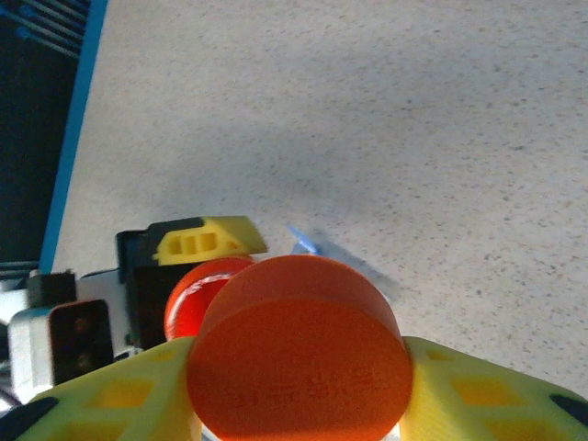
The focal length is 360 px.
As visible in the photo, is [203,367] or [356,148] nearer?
[203,367]

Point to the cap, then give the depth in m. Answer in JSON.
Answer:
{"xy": [299, 354], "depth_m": 0.075}

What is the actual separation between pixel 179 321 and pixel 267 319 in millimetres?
83

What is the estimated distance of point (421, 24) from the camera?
1.159 ft

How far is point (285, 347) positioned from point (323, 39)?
0.41 meters

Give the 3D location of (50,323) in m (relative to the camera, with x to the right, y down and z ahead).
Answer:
(-0.114, 0.046, 0.165)

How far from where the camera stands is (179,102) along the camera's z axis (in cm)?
53.4

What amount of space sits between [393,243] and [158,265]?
228 mm

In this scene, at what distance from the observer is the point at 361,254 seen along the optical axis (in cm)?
37.1

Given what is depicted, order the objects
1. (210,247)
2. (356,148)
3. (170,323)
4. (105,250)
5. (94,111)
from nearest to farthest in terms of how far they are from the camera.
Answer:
(170,323), (210,247), (356,148), (105,250), (94,111)

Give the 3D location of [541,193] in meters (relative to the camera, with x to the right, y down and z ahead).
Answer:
(0.203, -0.025, 0.294)

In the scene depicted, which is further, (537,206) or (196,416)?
(537,206)

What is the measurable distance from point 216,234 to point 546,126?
0.925 ft

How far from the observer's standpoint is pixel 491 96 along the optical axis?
0.32 meters

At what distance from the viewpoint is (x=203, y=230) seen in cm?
20.5

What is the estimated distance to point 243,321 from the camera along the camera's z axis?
0.07 m

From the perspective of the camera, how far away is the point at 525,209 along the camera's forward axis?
29.8 centimetres

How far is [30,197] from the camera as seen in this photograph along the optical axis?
2.305 feet
